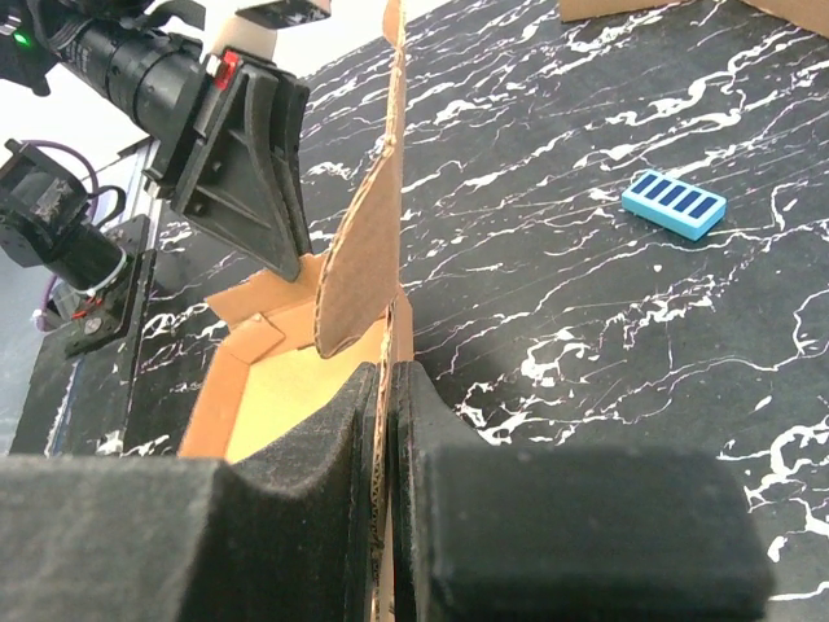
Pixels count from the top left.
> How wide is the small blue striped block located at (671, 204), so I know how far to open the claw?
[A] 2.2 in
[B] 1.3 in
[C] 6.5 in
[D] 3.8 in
B
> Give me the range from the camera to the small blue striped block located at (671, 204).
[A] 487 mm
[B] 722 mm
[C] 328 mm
C
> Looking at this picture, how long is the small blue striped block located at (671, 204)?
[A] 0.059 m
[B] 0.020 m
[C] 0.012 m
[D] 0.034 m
A
